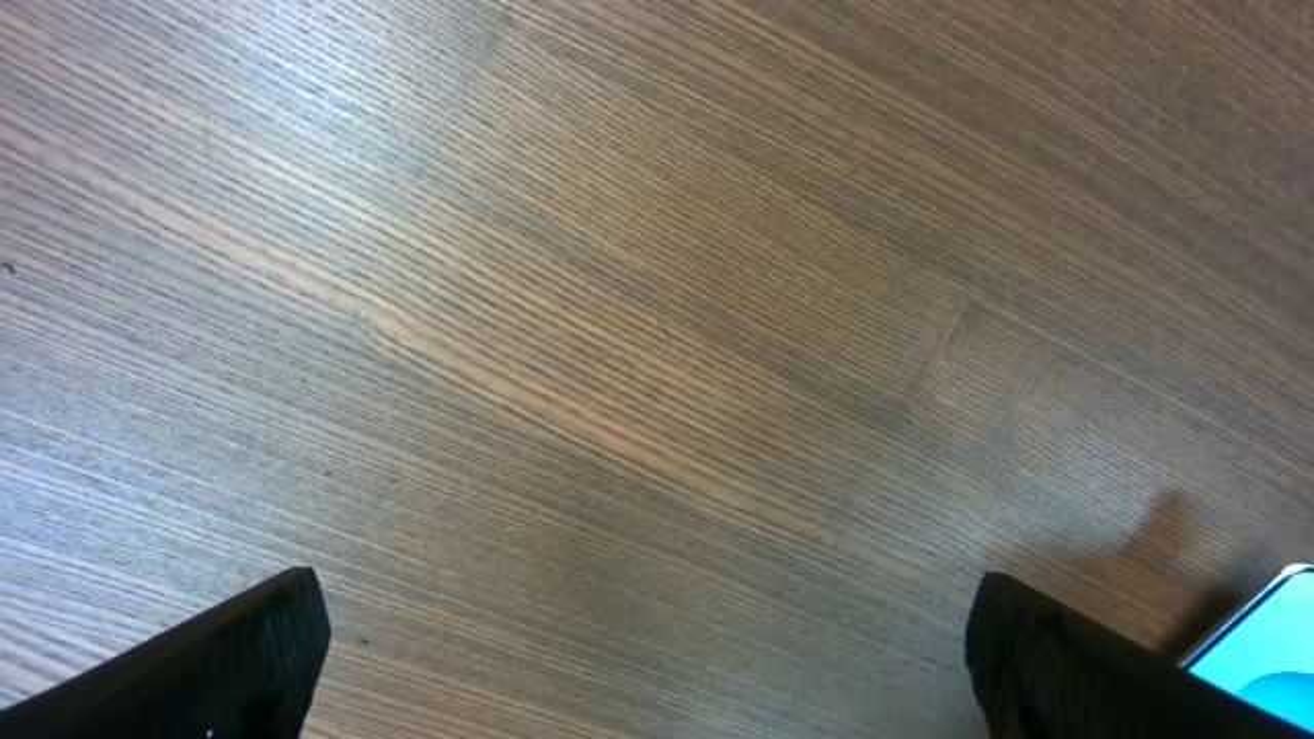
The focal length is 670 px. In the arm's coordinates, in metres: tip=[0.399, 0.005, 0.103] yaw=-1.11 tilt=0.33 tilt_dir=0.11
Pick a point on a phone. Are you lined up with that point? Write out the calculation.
Phone: at (1253, 657)
Where the gripper would land: (611, 426)
Error right in the picture ≈ 0.236 m
Error up in the picture ≈ -0.088 m
Picture right, in the arm's axes = (cos(yaw), sin(yaw)) = (cos(-1.11), sin(-1.11)) = (0.445, -0.896)
Picture up, in the arm's axes = (-sin(yaw), cos(yaw)) = (0.896, 0.445)
Move = error right × picture right + error up × picture up = 0.236 × (0.445, -0.896) + (-0.088) × (0.896, 0.445) = (0.026, -0.251) m
Target = tip + move = (0.399, 0.005) + (0.026, -0.251) = (0.425, -0.246) m
Distance to move = √(0.026² + (-0.251)²) = 0.252 m
Lined up (within 0.02 m)? 0.252 ≥ 0.02, so no
